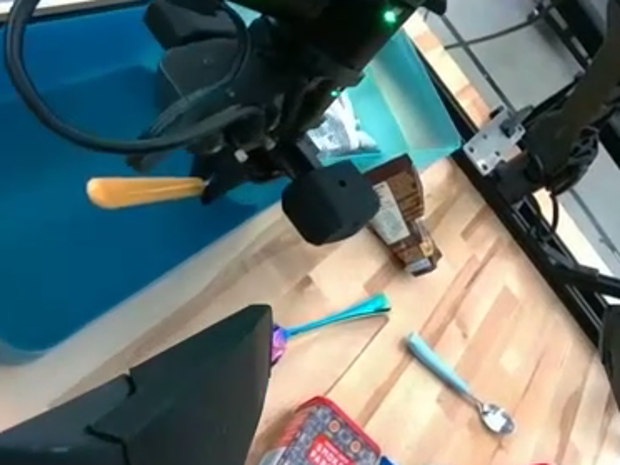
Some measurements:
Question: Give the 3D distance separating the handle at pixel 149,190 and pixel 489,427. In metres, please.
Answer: It's about 0.409 metres.

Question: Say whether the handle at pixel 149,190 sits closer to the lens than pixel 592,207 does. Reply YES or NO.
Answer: YES.

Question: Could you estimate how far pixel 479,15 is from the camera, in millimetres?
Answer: 2904 millimetres.

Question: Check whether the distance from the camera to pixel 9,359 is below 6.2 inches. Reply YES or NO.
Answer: NO.

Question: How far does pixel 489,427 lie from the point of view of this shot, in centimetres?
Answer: Close to 53.4 centimetres.

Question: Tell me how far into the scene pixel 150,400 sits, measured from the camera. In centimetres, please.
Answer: Roughly 7.0 centimetres.

